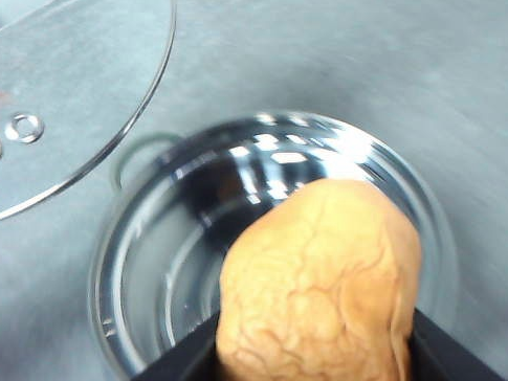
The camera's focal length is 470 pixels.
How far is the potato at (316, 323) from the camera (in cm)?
10.1
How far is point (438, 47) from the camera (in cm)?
56.3
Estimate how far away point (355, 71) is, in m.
0.552
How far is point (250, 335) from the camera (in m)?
0.094
